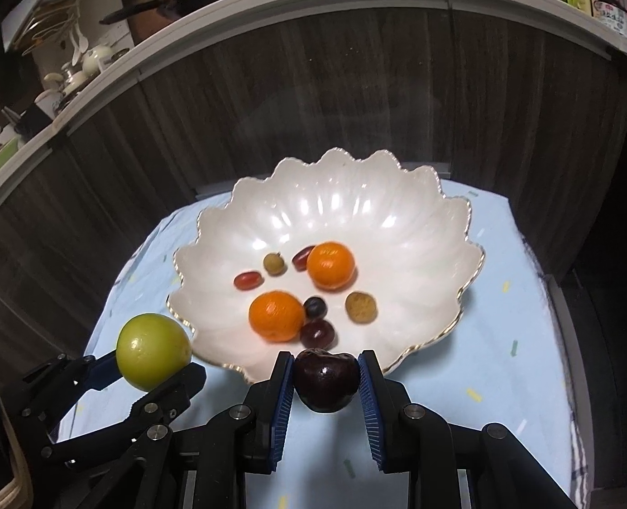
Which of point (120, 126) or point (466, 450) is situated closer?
point (466, 450)

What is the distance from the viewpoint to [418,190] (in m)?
0.279

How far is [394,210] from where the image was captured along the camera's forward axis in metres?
0.305

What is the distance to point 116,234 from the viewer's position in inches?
30.44

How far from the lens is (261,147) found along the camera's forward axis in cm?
53.9

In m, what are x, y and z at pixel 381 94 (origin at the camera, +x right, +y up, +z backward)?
(0.114, 0.282, -0.420)

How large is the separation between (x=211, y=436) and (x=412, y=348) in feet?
0.452

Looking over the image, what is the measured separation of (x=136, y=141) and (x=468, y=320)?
735mm

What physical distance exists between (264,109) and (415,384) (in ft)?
1.651

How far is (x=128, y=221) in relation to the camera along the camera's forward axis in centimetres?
75.9

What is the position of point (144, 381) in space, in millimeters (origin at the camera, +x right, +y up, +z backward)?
(-94, -66, -121)

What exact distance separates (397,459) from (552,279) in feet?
3.020

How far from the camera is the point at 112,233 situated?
75.6 centimetres

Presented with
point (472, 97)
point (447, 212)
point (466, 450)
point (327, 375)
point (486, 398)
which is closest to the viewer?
point (466, 450)

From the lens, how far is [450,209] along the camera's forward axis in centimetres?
24.0

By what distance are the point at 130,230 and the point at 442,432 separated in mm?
986

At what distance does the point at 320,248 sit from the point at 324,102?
330mm

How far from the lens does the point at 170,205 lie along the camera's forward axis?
688 millimetres

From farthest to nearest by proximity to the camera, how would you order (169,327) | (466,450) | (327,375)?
(169,327), (327,375), (466,450)

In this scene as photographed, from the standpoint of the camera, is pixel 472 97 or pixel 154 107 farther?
pixel 154 107

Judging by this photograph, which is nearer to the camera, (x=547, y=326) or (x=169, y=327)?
(x=169, y=327)

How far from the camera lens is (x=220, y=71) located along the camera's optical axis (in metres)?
0.419

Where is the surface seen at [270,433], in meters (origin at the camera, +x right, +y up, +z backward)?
(-0.012, -0.048, -0.064)
